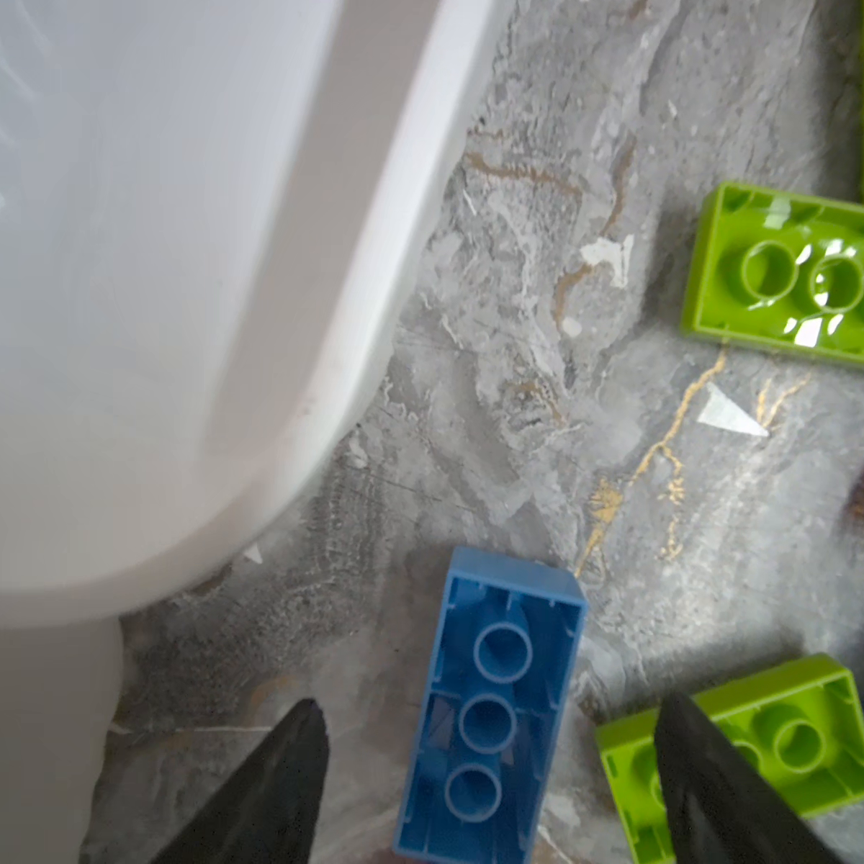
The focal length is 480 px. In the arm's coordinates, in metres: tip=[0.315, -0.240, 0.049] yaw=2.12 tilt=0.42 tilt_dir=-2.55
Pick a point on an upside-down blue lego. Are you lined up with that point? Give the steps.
Upside-down blue lego: at (491, 711)
Spot straight below the gripper: (493, 681)
Gap right in the picture ≈ -0.001 m
Gap up in the picture ≈ -0.010 m
Picture right, in the arm's axes = (cos(yaw), sin(yaw)) = (cos(2.12), sin(2.12)) = (-0.522, 0.853)
Picture up, in the arm's axes = (-sin(yaw), cos(yaw)) = (-0.853, -0.522)
Move = gap right · picture right + gap up · picture up = -0.001 · (-0.522, 0.853) + (-0.010) · (-0.853, -0.522) = (0.009, 0.004) m
Target = tip + move = (0.315, -0.240) + (0.009, 0.004) = (0.324, -0.236) m
Distance to move = √(0.009² + 0.004²) = 0.010 m
Lined up (within 0.02 m)? 0.010 < 0.02, so yes
